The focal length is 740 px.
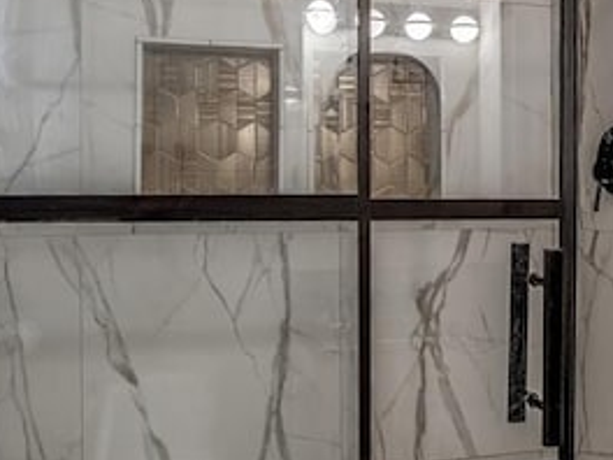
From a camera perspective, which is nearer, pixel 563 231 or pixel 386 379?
pixel 563 231

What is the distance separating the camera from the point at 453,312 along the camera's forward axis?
155cm

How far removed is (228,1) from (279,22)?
0.11 meters

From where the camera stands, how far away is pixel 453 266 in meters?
1.48

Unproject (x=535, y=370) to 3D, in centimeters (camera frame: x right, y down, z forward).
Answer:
(45, 27, 140)

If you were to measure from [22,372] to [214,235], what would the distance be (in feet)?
1.44

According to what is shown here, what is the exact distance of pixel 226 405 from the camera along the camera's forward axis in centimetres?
149

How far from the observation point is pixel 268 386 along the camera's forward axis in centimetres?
147

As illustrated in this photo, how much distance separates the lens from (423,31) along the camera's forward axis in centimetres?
155

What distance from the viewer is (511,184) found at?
53.2 inches

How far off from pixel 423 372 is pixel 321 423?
0.30m

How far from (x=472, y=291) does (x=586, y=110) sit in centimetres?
84

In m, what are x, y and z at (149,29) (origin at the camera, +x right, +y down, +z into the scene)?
(-0.29, -0.38, 1.44)

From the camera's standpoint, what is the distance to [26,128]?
4.28 feet

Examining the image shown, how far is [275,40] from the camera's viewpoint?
1.44 metres

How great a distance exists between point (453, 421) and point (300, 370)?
35 centimetres

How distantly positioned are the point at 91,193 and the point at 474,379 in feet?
2.79

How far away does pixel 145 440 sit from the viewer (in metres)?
1.46

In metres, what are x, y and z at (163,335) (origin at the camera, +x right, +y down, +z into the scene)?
(-0.27, 0.20, 1.50)

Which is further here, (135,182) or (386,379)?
(386,379)
